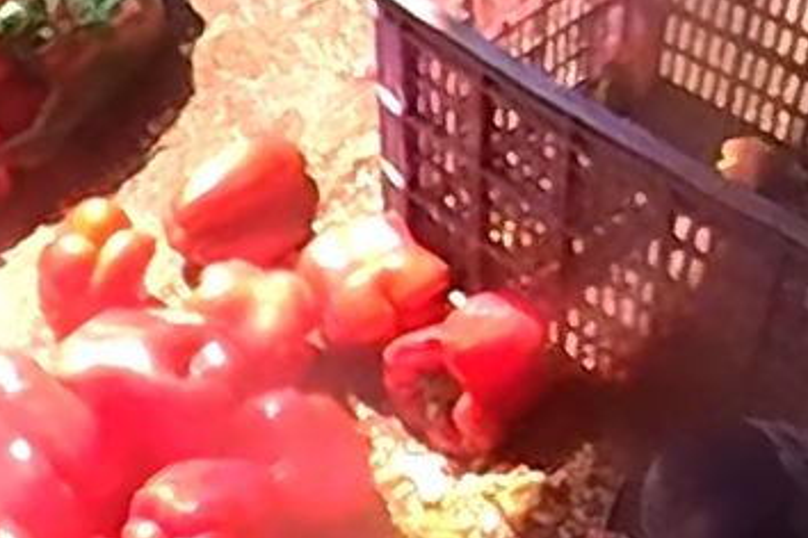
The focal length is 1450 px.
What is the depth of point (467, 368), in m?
1.046
